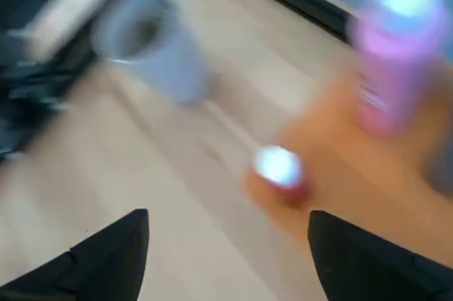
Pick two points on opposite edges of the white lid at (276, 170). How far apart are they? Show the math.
Physical size ~ 2.6 cm
Opposite edges: (271, 182), (287, 151)
Size in pixels = sqrt((287 - 271)**2 + (182 - 151)**2) = 35 px
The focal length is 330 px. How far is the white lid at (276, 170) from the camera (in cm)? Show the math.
Depth = focal length * physical size / size in pixels = 330 * 2.6 / 35 = 24.5 cm
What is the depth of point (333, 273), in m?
0.09
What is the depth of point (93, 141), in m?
0.47
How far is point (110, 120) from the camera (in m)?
0.47
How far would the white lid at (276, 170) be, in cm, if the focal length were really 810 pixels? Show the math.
Depth = focal length * physical size / size in pixels = 810 * 2.6 / 35 = 60.2 cm
